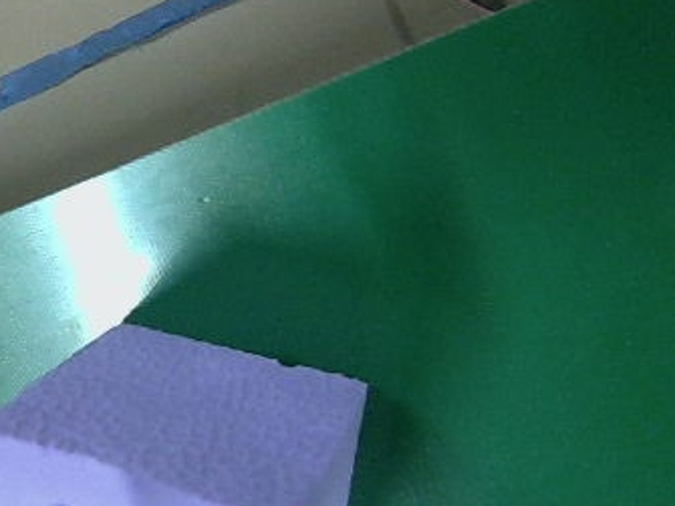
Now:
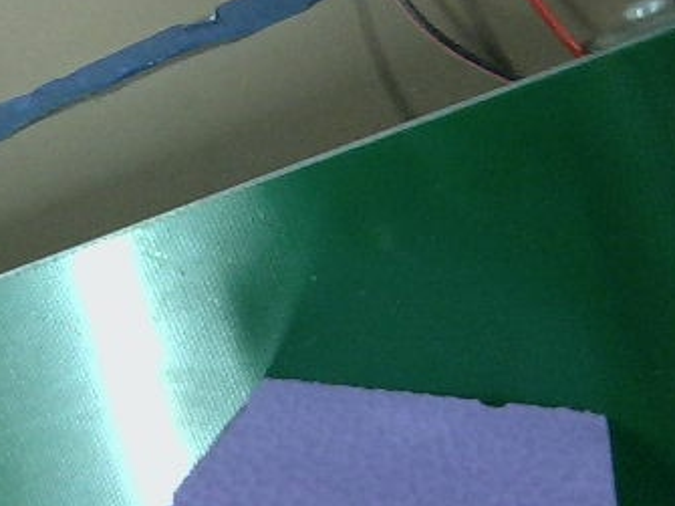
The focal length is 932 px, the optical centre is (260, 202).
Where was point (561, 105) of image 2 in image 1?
[548, 25]
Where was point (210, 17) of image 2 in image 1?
out of view
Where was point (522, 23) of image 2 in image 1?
out of view
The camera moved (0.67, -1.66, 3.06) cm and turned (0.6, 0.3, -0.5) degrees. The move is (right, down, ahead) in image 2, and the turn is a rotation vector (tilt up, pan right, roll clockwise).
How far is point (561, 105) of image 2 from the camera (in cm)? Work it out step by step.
Match in image 1: (548, 25)
Lens distortion: small
With the camera's turn undone = (548, 25) rotated by (-0.6, -0.3, 0.5) degrees = (544, 38)
Parallax in y = 38 - 105 = -67 px
Pixels from centre = 38 - 202 = -164 px
Depth = (focal length * move down - pixels from centre * move ahead) / parallax = (932 * (-1.66) - (-164) * 3.06) / (-67) = (-1547.12 - (-501.84)) / (-67) = -1045.28 / (-67) = 15.6 cm
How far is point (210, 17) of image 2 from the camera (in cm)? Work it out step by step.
Match in image 1: out of view, so can't triangulate
Depth ~ 24.0 cm
